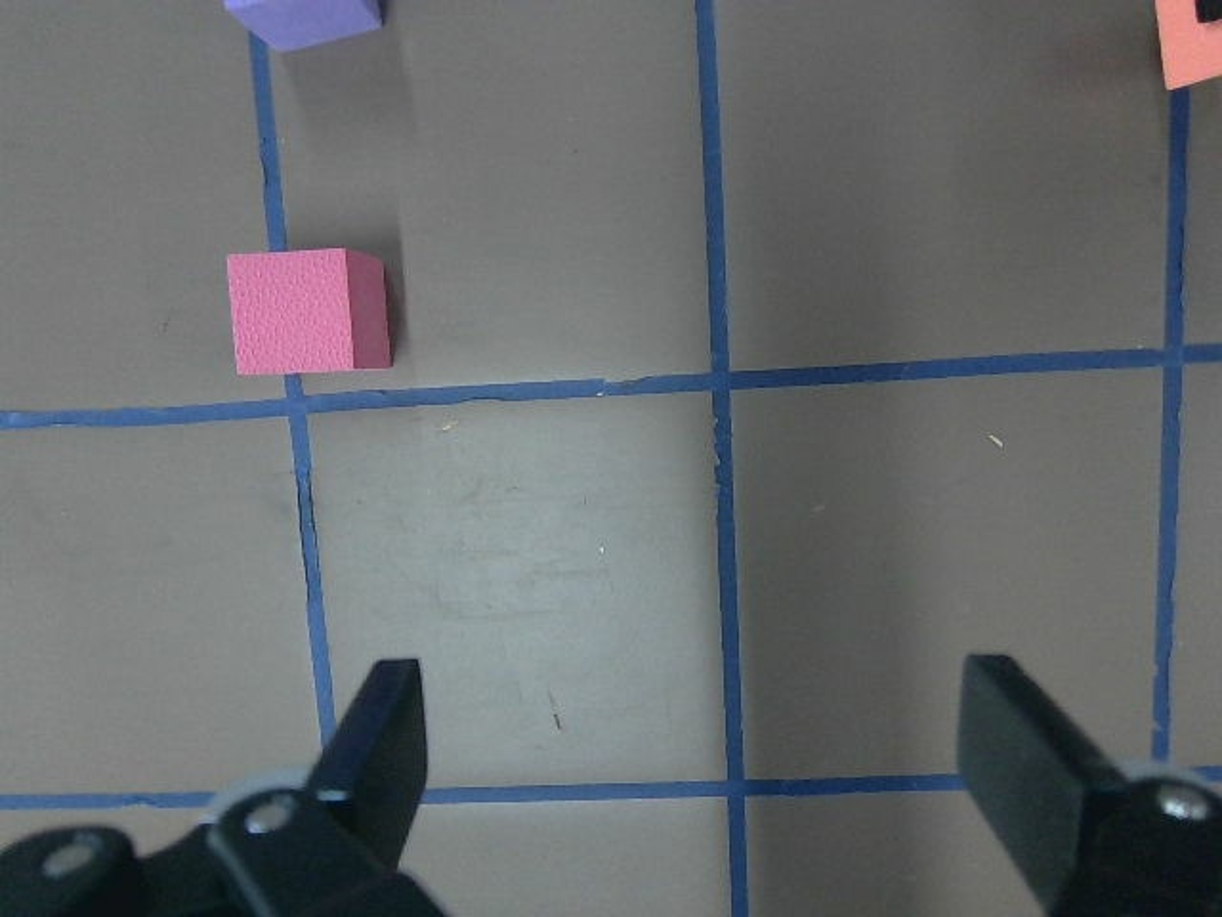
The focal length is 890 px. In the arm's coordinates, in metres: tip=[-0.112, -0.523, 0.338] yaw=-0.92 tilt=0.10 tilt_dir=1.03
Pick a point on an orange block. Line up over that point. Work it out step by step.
Orange block: pixel (1190, 42)
Spot straight below the gripper: (685, 454)
Offset right in the picture ≈ 0.232 m
Offset up in the picture ≈ 0.192 m
Picture right, in the arm's axes = (cos(yaw), sin(yaw)) = (cos(-0.92), sin(-0.92)) = (0.606, -0.796)
Picture up, in the arm's axes = (-sin(yaw), cos(yaw)) = (0.796, 0.606)
Move = offset right · picture right + offset up · picture up = 0.232 · (0.606, -0.796) + 0.192 · (0.796, 0.606) = (0.293, -0.068) m
Goal = tip + move = (-0.112, -0.523) + (0.293, -0.068) = (0.181, -0.591) m
Distance to move = √(0.293² + (-0.068)²) = 0.301 m
Lined up already (within 0.02 m)? 0.301 ≥ 0.02, so no
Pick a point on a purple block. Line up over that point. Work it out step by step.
Purple block: pixel (308, 29)
Spot straight below the gripper: (685, 454)
Offset right in the picture ≈ -0.191 m
Offset up in the picture ≈ 0.226 m
Picture right, in the arm's axes = (cos(yaw), sin(yaw)) = (cos(-0.92), sin(-0.92)) = (0.606, -0.796)
Picture up, in the arm's axes = (-sin(yaw), cos(yaw)) = (0.796, 0.606)
Move = offset right · picture right + offset up · picture up = -0.191 · (0.606, -0.796) + 0.226 · (0.796, 0.606) = (0.064, 0.289) m
Goal = tip + move = (-0.112, -0.523) + (0.064, 0.289) = (-0.048, -0.234) m
Distance to move = √(0.064² + 0.289²) = 0.296 m
Lined up already (within 0.02 m)? 0.296 ≥ 0.02, so no
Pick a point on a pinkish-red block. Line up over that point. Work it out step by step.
Pinkish-red block: pixel (308, 310)
Spot straight below the gripper: (685, 454)
Offset right in the picture ≈ -0.185 m
Offset up in the picture ≈ 0.081 m
Picture right, in the arm's axes = (cos(yaw), sin(yaw)) = (cos(-0.92), sin(-0.92)) = (0.606, -0.796)
Picture up, in the arm's axes = (-sin(yaw), cos(yaw)) = (0.796, 0.606)
Move = offset right · picture right + offset up · picture up = -0.185 · (0.606, -0.796) + 0.081 · (0.796, 0.606) = (-0.048, 0.196) m
Goal = tip + move = (-0.112, -0.523) + (-0.048, 0.196) = (-0.160, -0.327) m
Distance to move = √((-0.048)² + 0.196²) = 0.202 m
Lined up already (within 0.02 m)? 0.202 ≥ 0.02, so no
